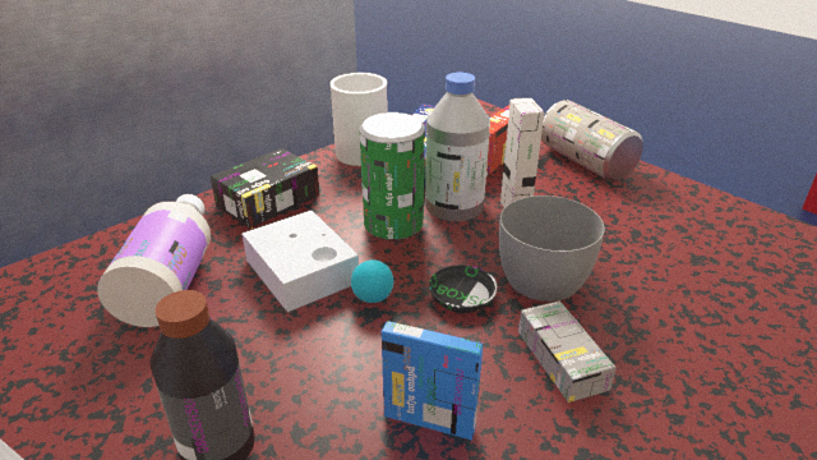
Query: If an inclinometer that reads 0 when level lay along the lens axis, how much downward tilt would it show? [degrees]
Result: 34°
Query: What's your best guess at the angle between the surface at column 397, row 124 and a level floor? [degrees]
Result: 0°
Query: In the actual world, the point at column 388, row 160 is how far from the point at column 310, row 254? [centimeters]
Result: 12.0 cm
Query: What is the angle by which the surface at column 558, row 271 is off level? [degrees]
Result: 86°
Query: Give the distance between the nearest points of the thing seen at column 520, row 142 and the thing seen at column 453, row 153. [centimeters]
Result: 2.1 cm
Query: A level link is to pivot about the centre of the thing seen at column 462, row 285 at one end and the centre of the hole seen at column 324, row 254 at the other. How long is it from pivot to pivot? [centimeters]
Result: 13.3 cm
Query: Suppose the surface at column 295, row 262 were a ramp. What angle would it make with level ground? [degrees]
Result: 0°
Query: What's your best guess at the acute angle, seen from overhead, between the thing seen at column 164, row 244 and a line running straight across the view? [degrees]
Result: 89°
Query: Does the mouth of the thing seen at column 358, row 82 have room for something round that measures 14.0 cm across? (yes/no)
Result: no
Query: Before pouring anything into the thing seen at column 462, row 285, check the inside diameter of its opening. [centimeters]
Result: 6.1 cm
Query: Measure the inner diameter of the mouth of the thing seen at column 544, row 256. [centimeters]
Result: 9.3 cm
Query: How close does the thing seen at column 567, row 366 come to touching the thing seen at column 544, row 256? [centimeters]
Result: 2.1 cm
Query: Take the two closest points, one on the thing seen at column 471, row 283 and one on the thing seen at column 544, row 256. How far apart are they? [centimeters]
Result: 1.3 cm
